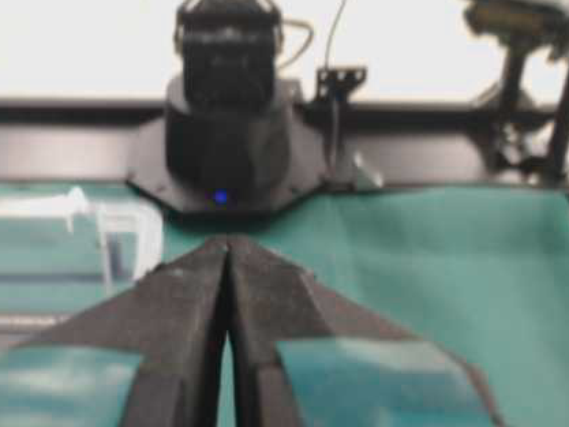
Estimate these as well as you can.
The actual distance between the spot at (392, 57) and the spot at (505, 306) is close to 78.6 in.
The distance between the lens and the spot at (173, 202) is 29.1 in.
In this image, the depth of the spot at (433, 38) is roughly 85.6 in.
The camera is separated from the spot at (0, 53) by 79.8 in.
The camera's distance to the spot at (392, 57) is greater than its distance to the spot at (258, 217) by 52.0 in.
